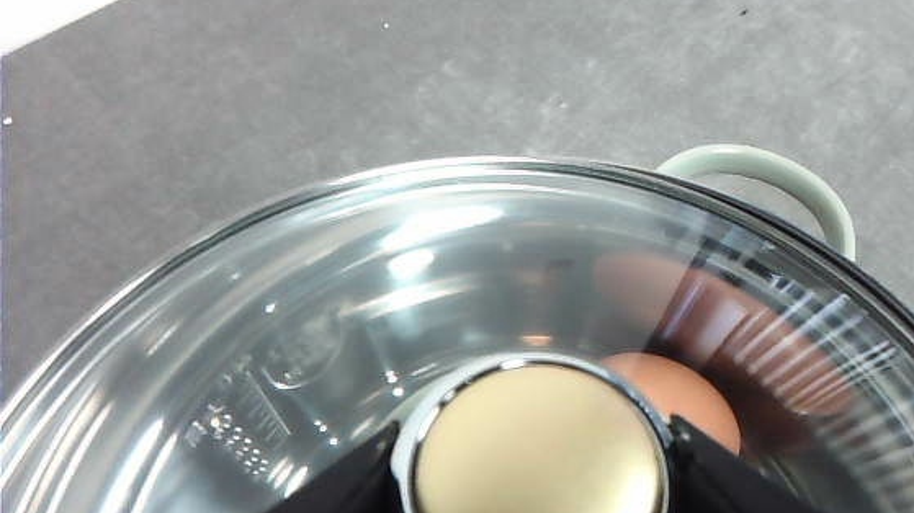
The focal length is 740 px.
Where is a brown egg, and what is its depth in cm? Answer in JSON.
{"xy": [694, 396], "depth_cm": 23.3}
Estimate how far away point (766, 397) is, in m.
0.224
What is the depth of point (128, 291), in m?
0.180
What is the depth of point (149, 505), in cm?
18.4
